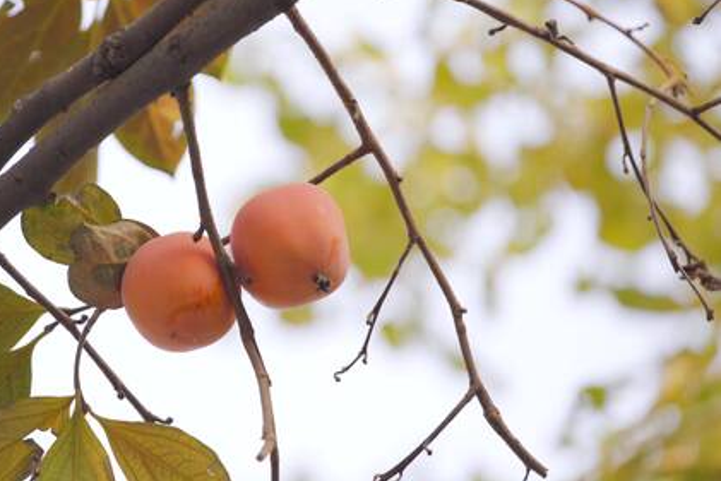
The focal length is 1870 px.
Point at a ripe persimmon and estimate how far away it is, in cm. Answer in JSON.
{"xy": [290, 245], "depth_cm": 94.3}
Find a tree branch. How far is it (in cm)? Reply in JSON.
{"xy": [415, 240], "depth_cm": 99.6}
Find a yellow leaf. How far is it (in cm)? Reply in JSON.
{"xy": [0, 447], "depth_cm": 98.2}
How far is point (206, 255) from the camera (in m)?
0.95
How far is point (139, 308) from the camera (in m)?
0.96
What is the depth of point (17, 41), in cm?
121.7
